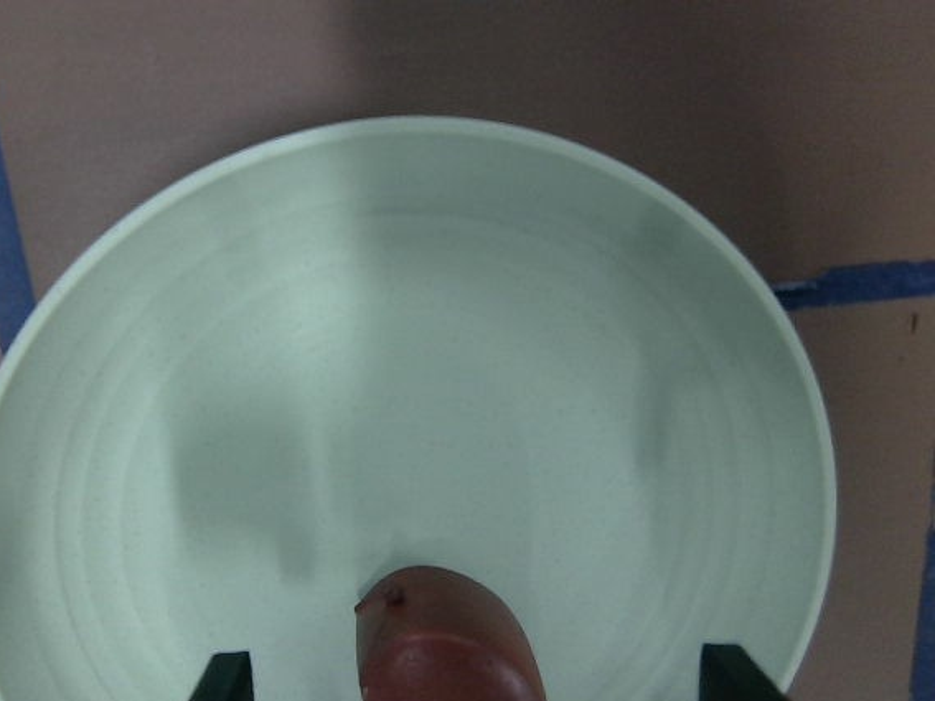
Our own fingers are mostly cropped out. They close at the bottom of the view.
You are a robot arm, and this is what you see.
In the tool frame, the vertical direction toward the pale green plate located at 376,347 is up.
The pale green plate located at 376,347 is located 0.076m from the end effector's fingertips.
